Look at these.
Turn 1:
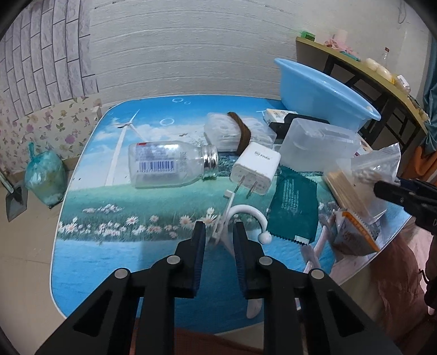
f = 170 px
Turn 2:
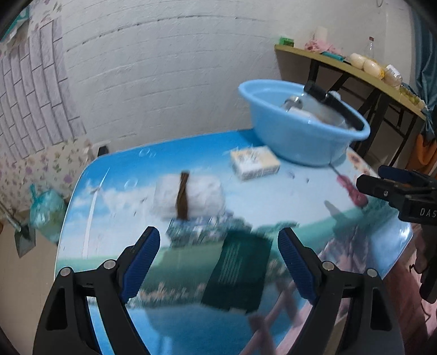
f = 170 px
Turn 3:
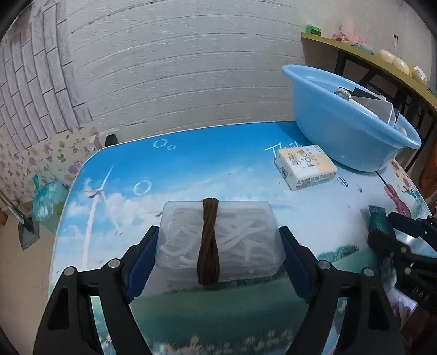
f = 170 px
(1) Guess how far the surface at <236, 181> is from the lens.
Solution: 185 mm
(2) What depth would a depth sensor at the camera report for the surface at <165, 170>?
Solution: 198 mm
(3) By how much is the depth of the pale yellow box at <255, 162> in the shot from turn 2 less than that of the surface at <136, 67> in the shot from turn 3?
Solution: 234 mm
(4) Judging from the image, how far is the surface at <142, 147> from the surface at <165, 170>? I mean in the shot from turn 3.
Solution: 68 mm
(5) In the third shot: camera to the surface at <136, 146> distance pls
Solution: 236 mm
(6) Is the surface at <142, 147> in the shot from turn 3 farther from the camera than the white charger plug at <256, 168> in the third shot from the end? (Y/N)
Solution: Y
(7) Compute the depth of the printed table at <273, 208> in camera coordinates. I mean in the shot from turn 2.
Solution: 209 mm
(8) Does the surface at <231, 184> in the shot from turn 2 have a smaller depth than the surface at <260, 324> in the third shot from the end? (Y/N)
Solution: N
